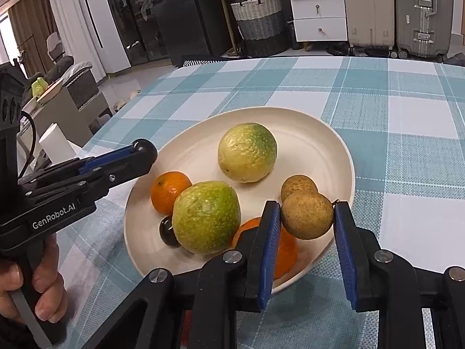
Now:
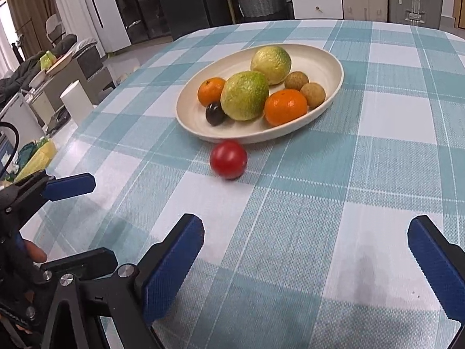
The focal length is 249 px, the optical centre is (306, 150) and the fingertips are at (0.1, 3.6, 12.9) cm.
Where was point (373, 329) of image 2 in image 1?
out of view
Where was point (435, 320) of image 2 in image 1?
out of view
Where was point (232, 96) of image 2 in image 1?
[183, 232]
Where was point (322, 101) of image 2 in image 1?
[320, 229]
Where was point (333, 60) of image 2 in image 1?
[336, 140]
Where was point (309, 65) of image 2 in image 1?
[304, 144]
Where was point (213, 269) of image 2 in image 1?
out of view
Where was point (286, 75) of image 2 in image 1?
[269, 169]
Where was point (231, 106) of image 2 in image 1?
[184, 242]
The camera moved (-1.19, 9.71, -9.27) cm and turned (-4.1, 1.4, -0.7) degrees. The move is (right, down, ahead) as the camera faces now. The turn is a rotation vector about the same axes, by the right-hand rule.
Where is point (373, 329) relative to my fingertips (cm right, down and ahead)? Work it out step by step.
Same point in image 1: out of view, so can't triangulate
Depth ≈ 12.6 cm
Right of the camera ≈ 4.4 cm
Down from the camera ≈ 11.6 cm
Offset = (right, down, depth) - fingertips = (4.4, 11.6, 12.6) - (0.1, 3.6, 12.9) = (4.3, 8.0, -0.3) cm
Between the fingers? no
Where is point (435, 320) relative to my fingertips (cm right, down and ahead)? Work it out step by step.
Same point in image 1: out of view, so can't triangulate
Depth ≈ 12.2 cm
Right of the camera ≈ 8.7 cm
Down from the camera ≈ 11.5 cm
Offset = (right, down, depth) - fingertips = (8.7, 11.5, 12.2) - (0.1, 3.6, 12.9) = (8.6, 7.9, -0.7) cm
Between the fingers? no
